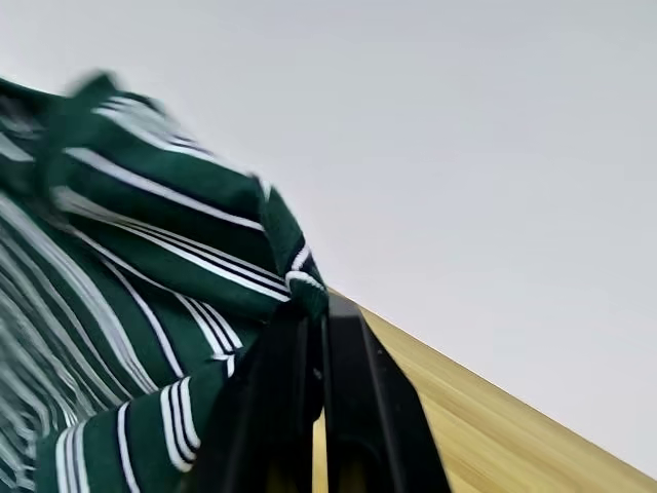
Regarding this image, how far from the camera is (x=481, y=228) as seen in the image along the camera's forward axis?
0.431 m

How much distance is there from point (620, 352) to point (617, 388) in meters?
0.057

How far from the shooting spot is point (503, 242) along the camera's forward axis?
0.423 meters

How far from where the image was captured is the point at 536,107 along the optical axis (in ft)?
1.212

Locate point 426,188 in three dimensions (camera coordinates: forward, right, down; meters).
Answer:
(0.450, 0.142, -0.110)

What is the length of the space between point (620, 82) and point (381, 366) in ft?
1.497

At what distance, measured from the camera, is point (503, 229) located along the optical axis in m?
0.419

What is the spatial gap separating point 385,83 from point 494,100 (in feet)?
0.473

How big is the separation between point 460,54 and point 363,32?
137mm

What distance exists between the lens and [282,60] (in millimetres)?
483

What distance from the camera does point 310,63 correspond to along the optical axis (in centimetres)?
47.0

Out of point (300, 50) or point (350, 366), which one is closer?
point (350, 366)

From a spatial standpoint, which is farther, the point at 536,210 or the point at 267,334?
the point at 536,210

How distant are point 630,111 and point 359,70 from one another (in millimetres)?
325

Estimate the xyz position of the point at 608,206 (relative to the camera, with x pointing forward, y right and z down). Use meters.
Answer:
(0.363, 0.328, -0.068)

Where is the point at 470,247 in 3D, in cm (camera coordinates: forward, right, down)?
(44.3, 20.2, -2.5)

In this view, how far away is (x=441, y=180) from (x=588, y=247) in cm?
19.5

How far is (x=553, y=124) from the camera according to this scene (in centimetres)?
36.6

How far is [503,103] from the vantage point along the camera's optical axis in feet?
1.258

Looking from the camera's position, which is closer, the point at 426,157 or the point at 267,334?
the point at 267,334

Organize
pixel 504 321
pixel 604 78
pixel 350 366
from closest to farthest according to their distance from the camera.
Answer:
pixel 350 366 < pixel 604 78 < pixel 504 321

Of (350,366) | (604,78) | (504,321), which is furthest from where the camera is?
(504,321)

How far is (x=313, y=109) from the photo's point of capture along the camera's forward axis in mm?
485
